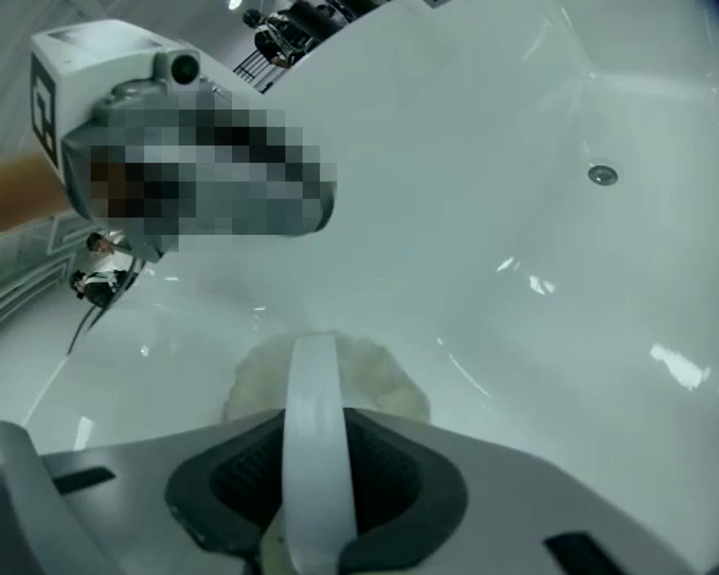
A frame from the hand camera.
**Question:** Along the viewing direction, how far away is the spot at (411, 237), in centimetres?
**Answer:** Somewhere near 33.8 centimetres.

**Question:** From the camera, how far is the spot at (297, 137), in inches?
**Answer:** Estimated at 10.2 inches.

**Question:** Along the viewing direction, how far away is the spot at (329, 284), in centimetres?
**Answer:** The camera is 31.6 centimetres from the spot at (329, 284).

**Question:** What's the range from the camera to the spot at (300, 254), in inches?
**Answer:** That's 11.8 inches.

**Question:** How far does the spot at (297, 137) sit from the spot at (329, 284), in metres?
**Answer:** About 0.214 metres, straight-line.

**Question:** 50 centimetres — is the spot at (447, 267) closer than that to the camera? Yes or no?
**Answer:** Yes

